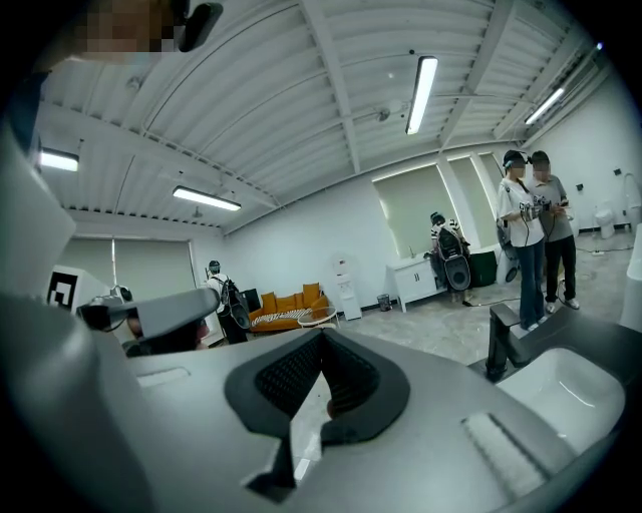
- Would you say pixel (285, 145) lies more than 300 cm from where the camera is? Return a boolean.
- False
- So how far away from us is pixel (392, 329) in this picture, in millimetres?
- I'd estimate 1822 mm.
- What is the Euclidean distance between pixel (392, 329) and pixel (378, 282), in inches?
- The distance is about 40.6 in.
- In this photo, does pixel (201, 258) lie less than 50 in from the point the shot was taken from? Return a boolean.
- False
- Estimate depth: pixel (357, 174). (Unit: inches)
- Depth: 106.0 in.
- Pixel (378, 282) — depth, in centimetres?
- Maybe 272.5 cm.
